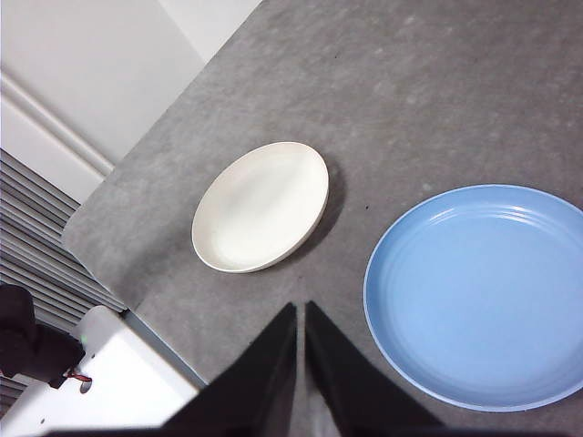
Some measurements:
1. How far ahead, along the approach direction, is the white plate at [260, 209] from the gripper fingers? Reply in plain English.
Along the gripper's pointing direction, the white plate at [260, 209] lies ahead of the fingertips by 40.5 centimetres.
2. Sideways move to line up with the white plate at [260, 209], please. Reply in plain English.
Relative to the jaws, the side-to-side position of the white plate at [260, 209] is 5.1 centimetres left.
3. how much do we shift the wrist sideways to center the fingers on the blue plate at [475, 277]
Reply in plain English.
The lateral move that lines the hand up with the blue plate at [475, 277] is 15.4 centimetres right.
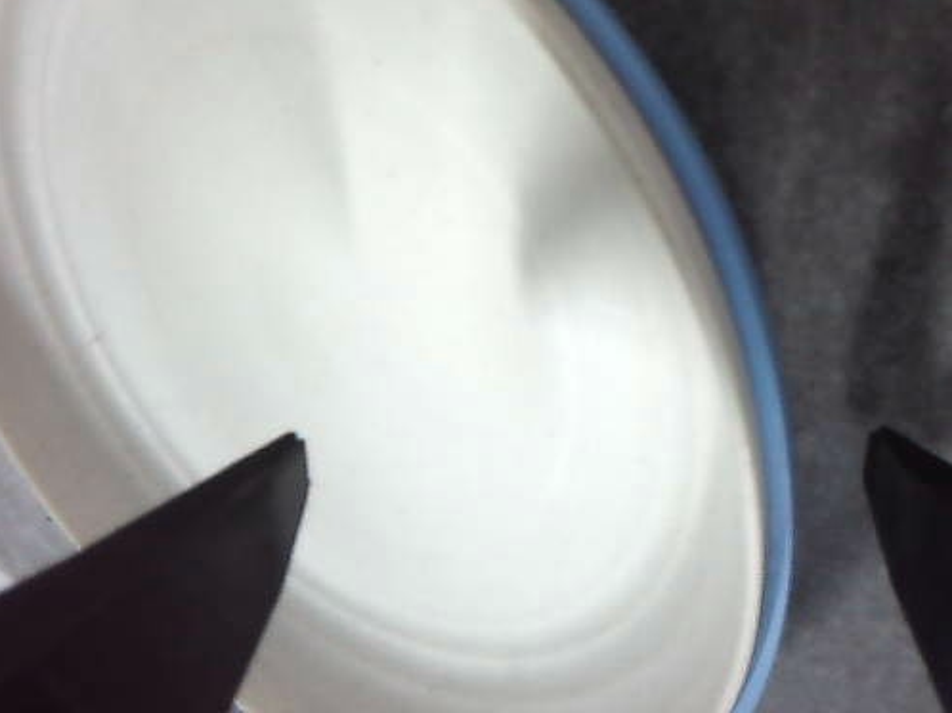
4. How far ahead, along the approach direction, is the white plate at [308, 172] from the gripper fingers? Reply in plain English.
Along the gripper's pointing direction, the white plate at [308, 172] lies ahead of the fingertips by 6.1 centimetres.
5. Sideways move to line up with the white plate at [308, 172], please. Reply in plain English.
Relative to the jaws, the side-to-side position of the white plate at [308, 172] is 5.6 centimetres left.
